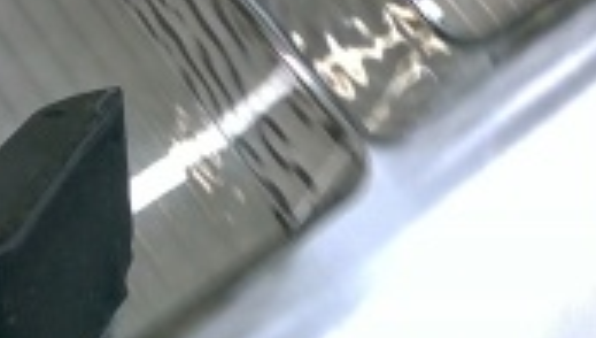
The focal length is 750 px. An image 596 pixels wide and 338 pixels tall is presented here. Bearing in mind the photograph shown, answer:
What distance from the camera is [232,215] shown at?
23.0 centimetres

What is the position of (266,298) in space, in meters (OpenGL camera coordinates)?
(-0.009, -0.037, -0.224)

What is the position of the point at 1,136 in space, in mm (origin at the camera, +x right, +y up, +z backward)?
(-88, 10, -224)

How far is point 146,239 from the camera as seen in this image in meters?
0.224

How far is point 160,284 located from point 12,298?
0.155 meters

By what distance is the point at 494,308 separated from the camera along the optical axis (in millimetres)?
236

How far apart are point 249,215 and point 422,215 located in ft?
0.182

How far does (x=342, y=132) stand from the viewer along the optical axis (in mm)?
163

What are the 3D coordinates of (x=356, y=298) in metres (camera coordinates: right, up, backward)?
(0.018, -0.038, -0.229)

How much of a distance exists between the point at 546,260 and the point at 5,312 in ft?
0.676

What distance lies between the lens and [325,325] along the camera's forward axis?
0.739 feet

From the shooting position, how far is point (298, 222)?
9.00 inches

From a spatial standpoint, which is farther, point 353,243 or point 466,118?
point 466,118

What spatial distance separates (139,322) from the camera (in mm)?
216

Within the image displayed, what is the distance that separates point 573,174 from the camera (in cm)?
25.5

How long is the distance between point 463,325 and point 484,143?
2.41 inches

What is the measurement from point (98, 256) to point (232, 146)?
147 millimetres

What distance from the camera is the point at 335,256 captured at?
0.762ft
